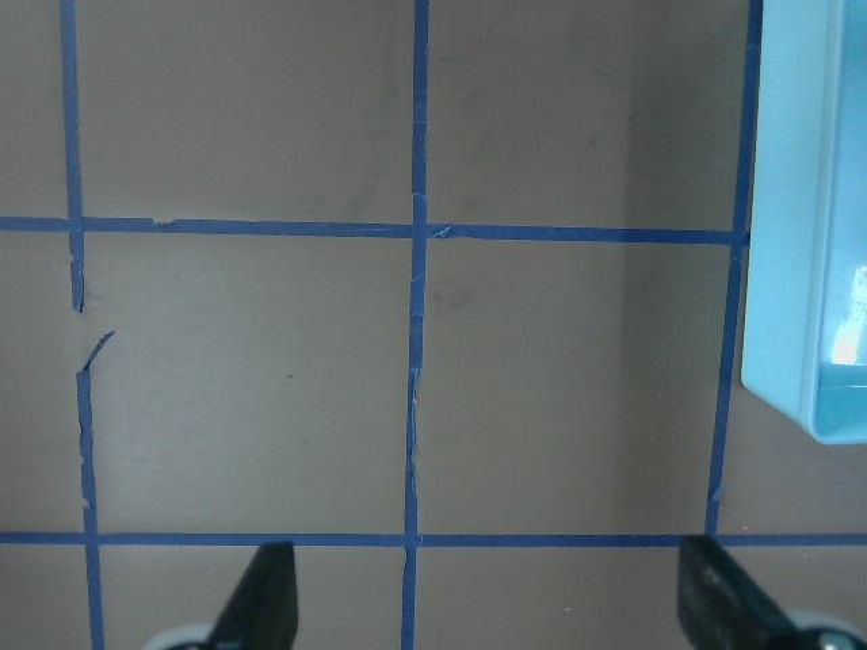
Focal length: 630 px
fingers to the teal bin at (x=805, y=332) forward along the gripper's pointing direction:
24.5 centimeters
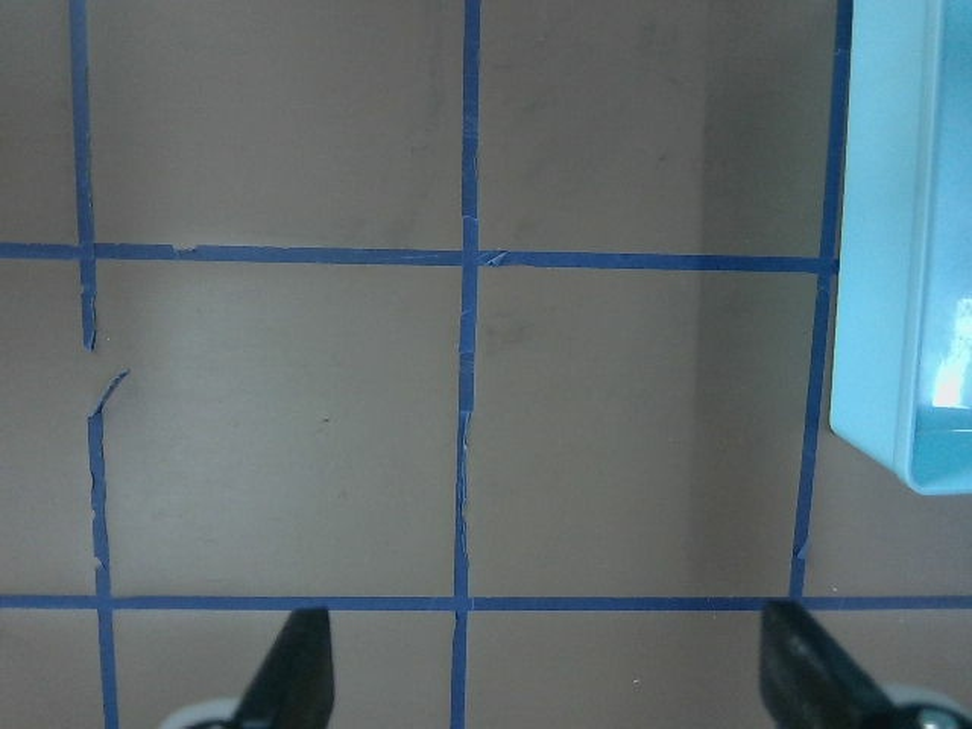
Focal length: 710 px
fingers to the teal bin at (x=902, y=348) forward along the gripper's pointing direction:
24.7 centimeters
